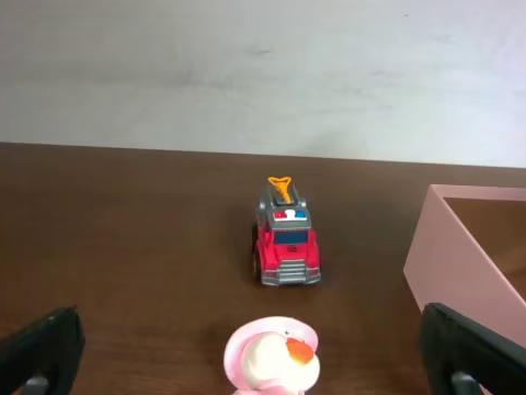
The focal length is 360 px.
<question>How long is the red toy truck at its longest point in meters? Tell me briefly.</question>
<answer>That's around 0.113 m.</answer>
